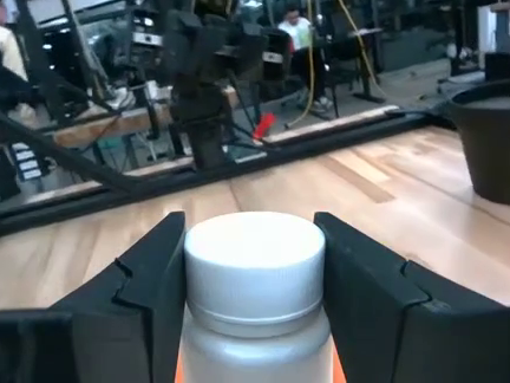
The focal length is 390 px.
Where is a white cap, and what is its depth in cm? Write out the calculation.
Position in the image: (254, 251)
Edge pixels: (187, 274), (322, 274)
Size in the image = 322 − 187 = 135 px
Actual size ≈ 3.1 cm
Depth = focal length × actual size / size in the image = 390 × 3.1 / 135 = 9.0 cm
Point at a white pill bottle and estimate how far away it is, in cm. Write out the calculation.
Position in the image: (256, 341)
Edge pixels: (188, 297), (321, 297)
Size in the image = 321 − 188 = 133 px
Actual size ≈ 3.1 cm
Depth = focal length × actual size / size in the image = 390 × 3.1 / 133 = 9.1 cm
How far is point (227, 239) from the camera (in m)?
0.10
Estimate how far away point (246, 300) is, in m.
0.08
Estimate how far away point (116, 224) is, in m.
0.54
